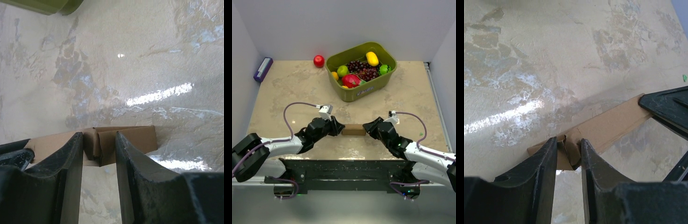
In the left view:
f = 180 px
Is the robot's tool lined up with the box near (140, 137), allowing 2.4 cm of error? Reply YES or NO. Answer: NO
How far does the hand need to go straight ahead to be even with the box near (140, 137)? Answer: 0.5 in
